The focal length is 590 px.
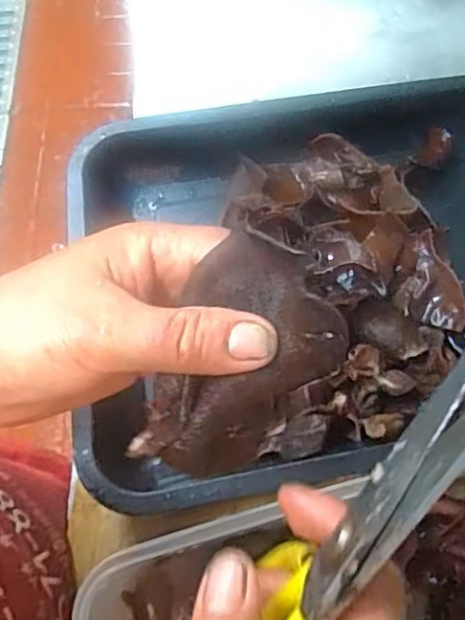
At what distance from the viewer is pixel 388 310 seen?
399 millimetres

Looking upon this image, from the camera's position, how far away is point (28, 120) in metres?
1.468

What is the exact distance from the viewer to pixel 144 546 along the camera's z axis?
31.2 cm

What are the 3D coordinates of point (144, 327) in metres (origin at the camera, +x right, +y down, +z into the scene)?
(-0.028, 0.004, 0.204)

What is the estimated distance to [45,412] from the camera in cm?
24.9

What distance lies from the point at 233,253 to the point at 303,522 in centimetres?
9.8

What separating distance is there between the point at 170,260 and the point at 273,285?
1.60 inches

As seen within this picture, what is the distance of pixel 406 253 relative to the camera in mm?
404

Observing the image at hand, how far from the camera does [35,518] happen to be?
38.4 centimetres

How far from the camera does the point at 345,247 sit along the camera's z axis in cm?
39.4

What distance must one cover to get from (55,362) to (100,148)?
0.896 ft

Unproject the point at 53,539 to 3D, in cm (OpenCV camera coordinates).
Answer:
(-10.0, 12.8, 38.5)

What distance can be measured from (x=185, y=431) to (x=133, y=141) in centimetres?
28.5

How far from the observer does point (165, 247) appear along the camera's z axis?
0.735 feet

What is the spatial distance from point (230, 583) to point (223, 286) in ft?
0.310

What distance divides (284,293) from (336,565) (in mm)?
86

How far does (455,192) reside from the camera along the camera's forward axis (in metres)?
0.438

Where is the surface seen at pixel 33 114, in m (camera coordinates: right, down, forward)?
(-0.478, -0.485, 1.466)
